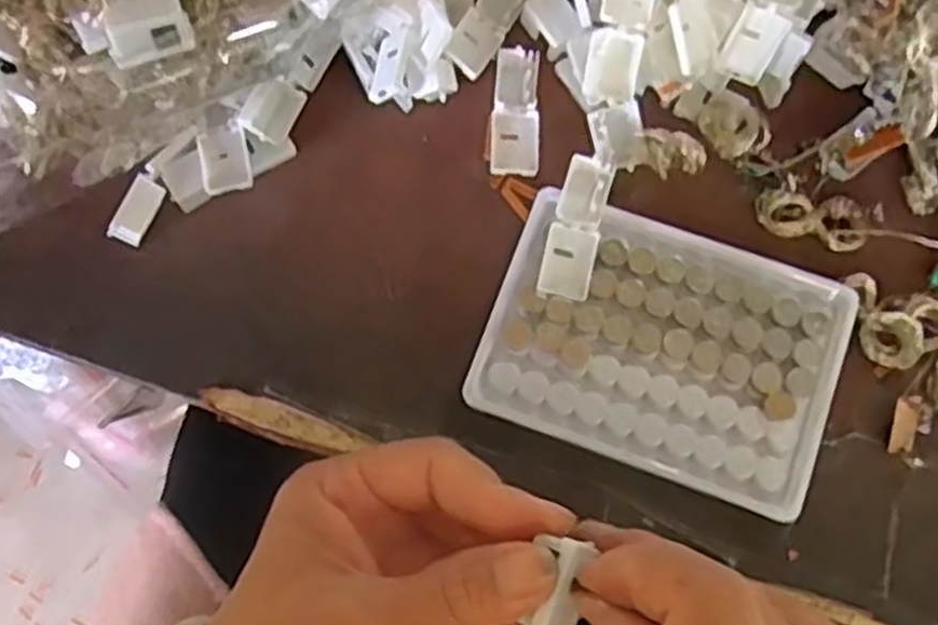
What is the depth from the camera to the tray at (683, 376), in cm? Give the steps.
Opposite edges: (498, 291), (829, 414)
True size across the line of sight ≈ 13.6 cm
Size in the image = √((829 - 498)² + (414 - 291)²) = 353 px
Focal length ≈ 850 px
Depth = focal length × true size / size in the image = 850 × 13.6 / 353 = 32.7 cm
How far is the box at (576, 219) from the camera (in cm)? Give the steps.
Opposite edges: (591, 157), (560, 298)
True size across the line of sight ≈ 5.6 cm
Size in the image = √((591 - 560)² + (298 - 157)²) = 144 px
Depth = focal length × true size / size in the image = 850 × 5.6 / 144 = 33.1 cm
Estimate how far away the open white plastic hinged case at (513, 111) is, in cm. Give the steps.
Opposite edges: (516, 46), (513, 175)
True size across the line of sight ≈ 5.4 cm
Size in the image = √((516 - 513)² + (175 - 46)²) = 129 px
Depth = focal length × true size / size in the image = 850 × 5.4 / 129 = 35.6 cm
